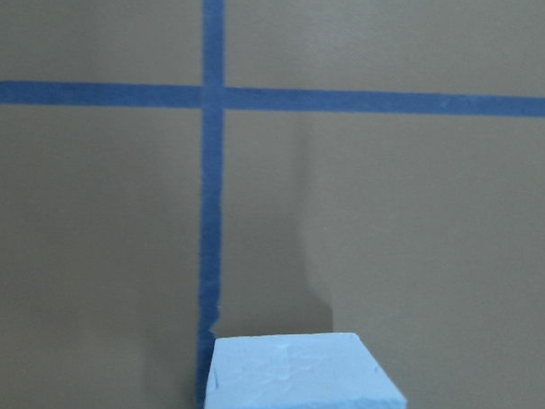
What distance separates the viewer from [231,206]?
0.19 m

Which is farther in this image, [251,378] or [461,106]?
[461,106]

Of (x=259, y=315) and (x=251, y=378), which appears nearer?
(x=251, y=378)

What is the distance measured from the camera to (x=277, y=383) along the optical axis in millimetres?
139

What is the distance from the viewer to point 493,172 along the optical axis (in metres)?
0.20

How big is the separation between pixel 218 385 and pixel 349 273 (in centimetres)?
8.4

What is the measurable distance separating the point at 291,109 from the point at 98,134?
8.5cm

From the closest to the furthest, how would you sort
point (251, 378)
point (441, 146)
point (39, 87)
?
point (251, 378) → point (39, 87) → point (441, 146)

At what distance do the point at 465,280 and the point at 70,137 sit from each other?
0.633ft

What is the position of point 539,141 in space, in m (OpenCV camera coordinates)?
(0.130, -0.031, 0.206)

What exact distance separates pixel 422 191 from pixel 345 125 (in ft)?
0.16

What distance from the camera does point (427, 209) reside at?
0.655 ft

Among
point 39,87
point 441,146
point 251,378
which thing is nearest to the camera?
point 251,378

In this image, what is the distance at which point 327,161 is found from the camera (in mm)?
193

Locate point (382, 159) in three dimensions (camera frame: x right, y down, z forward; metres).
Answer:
(0.051, -0.021, 0.196)

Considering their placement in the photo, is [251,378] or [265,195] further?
[265,195]

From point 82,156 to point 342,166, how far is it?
115 millimetres

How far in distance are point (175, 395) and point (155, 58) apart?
14.9cm

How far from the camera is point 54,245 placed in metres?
0.18

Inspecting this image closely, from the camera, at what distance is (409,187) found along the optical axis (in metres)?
0.20

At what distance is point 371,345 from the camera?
7.77 inches

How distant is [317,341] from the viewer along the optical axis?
0.17 m

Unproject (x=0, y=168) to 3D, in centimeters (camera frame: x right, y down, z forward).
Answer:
(-11.5, -1.5, 17.5)
